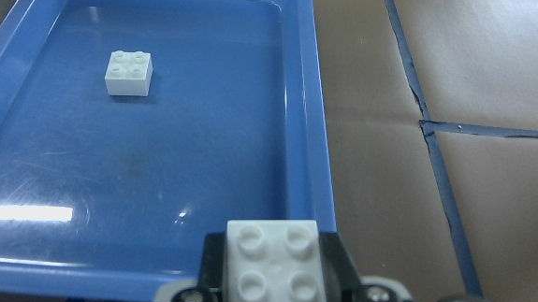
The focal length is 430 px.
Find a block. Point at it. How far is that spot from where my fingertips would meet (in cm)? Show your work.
Where the fingertips would meet: pixel (273, 263), depth ≈ 16.0 cm
Block: pixel (272, 267), depth ≈ 13.7 cm
Forward = object depth − fingertip depth = 13.7 − 16.0 = -2.3 cm
Right of the fingertips ≈ -0.2 cm
Down from the fingertips ≈ -0.7 cm
Distance = √(forward² + right² + down²) = √((-2.3)² + (-0.2)² + (-0.7)²) = 2.4 cm
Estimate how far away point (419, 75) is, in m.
0.392
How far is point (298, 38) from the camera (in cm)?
37.0
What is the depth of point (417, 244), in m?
0.282
